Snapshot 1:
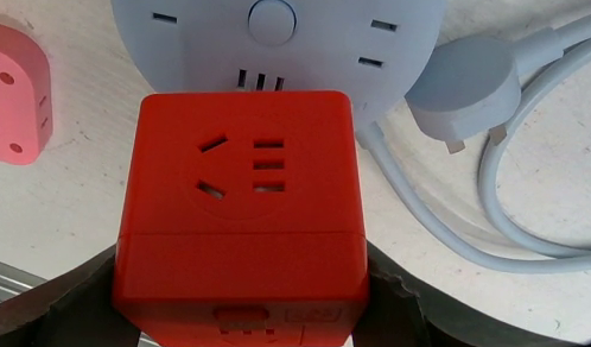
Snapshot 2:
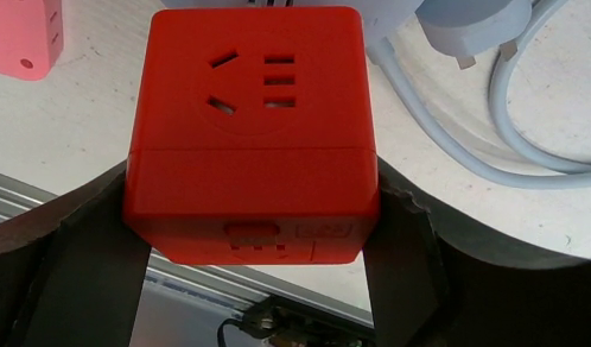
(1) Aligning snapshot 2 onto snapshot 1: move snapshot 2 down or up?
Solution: down
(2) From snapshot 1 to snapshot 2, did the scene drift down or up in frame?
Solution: up
